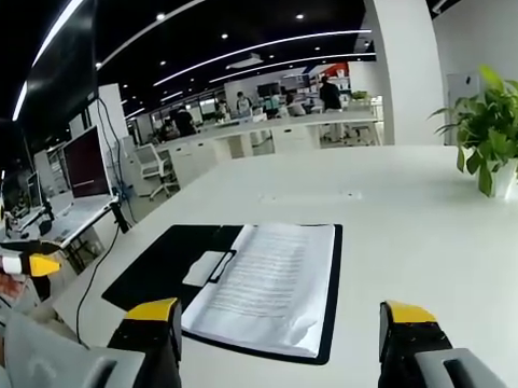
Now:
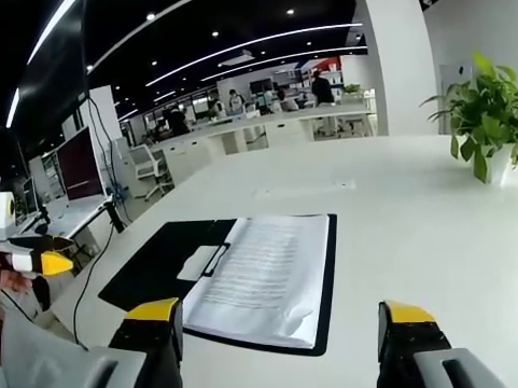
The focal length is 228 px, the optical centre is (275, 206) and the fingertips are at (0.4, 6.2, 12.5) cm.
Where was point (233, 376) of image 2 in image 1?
[237, 382]
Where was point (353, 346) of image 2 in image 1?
[357, 355]
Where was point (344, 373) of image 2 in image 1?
[346, 381]
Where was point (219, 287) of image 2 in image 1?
[224, 294]
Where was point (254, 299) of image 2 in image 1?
[260, 307]
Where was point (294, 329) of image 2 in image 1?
[299, 338]
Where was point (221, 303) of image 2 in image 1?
[226, 310]
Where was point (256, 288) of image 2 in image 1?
[262, 296]
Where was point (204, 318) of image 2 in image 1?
[209, 324]
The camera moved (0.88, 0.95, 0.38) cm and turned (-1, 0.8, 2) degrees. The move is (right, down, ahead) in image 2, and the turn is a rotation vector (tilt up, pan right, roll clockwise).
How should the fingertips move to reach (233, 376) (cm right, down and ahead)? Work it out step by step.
Same point in image 1: (237, 382)
Lens distortion: too large to triangulate
Depth ≈ 21.2 cm
Right of the camera ≈ -5.0 cm
Down from the camera ≈ 20.2 cm
Offset = (right, down, depth) − fingertips = (-5.0, 20.2, 21.2) − (0.4, 6.2, 12.5) = (-5.4, 14.0, 8.7) cm
Between the fingers? no
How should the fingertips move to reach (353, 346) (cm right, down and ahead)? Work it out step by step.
Same point in image 1: (357, 355)
Lens distortion: too large to triangulate
Depth ≈ 22.1 cm
Right of the camera ≈ 9.3 cm
Down from the camera ≈ 16.5 cm
Offset = (right, down, depth) − fingertips = (9.3, 16.5, 22.1) − (0.4, 6.2, 12.5) = (8.9, 10.3, 9.6) cm
Between the fingers? no
